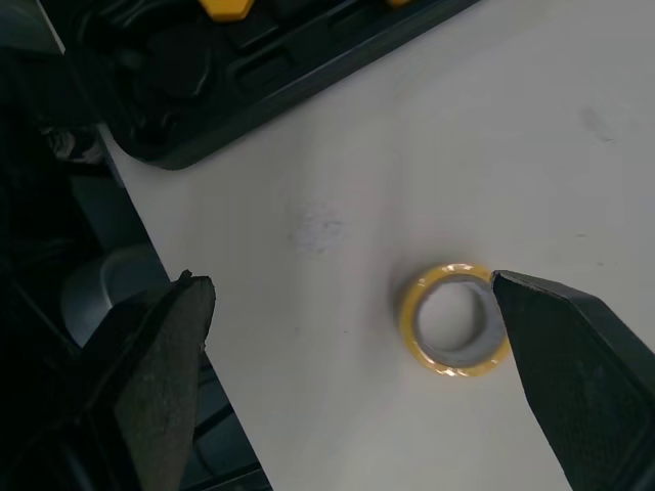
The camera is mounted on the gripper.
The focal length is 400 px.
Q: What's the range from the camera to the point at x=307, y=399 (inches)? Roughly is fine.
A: 7 in
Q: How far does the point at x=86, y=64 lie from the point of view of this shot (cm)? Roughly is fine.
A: 16 cm
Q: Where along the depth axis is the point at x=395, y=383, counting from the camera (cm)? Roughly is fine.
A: 17 cm
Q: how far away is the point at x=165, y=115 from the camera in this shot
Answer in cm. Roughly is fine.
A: 17 cm
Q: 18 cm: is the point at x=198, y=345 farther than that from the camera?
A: no
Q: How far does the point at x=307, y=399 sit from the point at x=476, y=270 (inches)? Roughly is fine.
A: 3 in
